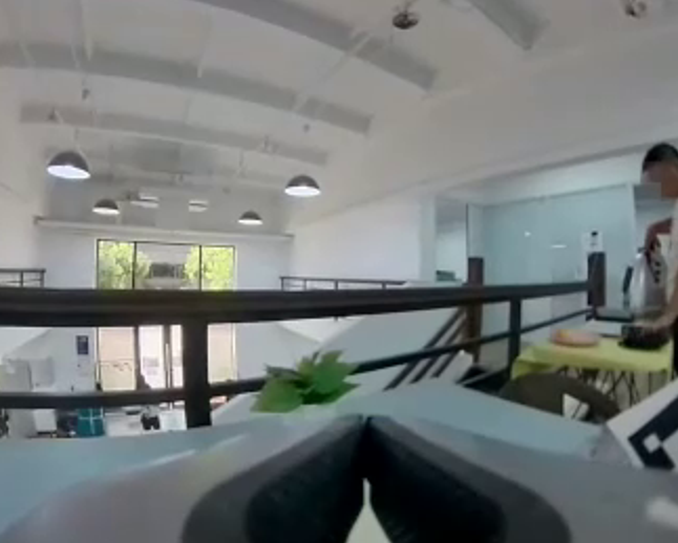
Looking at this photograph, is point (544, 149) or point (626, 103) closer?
point (626, 103)

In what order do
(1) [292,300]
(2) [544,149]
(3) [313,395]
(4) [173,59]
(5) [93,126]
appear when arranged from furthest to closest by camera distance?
(5) [93,126], (4) [173,59], (2) [544,149], (1) [292,300], (3) [313,395]

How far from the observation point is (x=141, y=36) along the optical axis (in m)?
2.96

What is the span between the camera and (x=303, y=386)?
1.675ft

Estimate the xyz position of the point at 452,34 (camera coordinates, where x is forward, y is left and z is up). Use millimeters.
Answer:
(2919, -1243, 2676)

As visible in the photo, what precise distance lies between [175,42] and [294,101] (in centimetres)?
191.0

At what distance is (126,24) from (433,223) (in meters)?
4.84

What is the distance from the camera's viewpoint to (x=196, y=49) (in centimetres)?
331.9

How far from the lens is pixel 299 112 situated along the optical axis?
15.104 ft

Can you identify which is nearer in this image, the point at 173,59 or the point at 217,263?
the point at 173,59

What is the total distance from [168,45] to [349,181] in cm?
372.7

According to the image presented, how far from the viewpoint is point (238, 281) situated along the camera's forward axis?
5.98 metres

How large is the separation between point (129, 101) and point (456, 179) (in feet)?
16.62

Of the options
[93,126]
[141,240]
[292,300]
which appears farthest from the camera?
[141,240]

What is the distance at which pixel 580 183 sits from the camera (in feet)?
12.47

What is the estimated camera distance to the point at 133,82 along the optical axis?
11.995 ft

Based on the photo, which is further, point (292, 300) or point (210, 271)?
point (210, 271)

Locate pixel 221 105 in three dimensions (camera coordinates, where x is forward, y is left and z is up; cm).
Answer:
(444.9, 184.7, 255.5)

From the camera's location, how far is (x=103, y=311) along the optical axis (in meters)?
0.57

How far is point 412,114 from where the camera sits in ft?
15.22

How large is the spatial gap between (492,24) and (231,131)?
4461mm

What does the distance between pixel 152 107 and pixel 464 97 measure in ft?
15.60

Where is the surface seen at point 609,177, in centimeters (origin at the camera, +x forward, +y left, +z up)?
(340.2, -370.6, 129.3)
